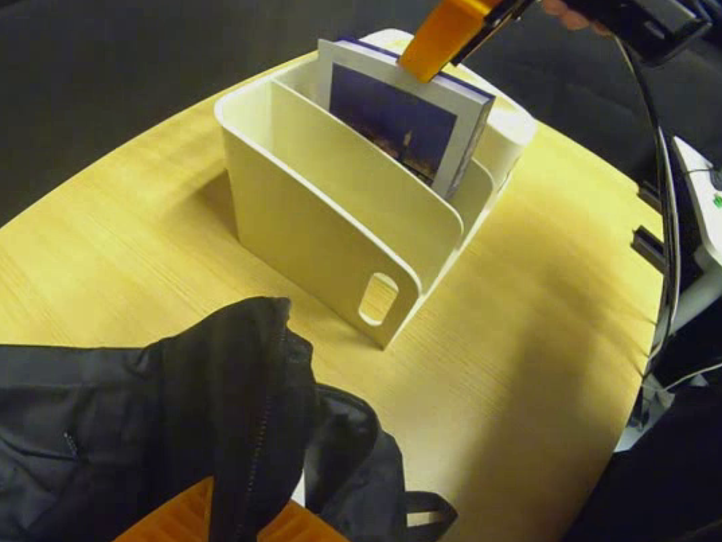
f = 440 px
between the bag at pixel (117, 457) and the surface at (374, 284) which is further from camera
The surface at (374, 284)
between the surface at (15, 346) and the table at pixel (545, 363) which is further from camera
The table at pixel (545, 363)
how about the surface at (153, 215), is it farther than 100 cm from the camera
No
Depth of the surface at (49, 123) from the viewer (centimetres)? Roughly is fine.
~39 cm
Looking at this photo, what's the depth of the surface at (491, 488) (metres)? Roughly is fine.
~0.38 m
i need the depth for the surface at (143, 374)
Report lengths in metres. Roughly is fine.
~0.30 m
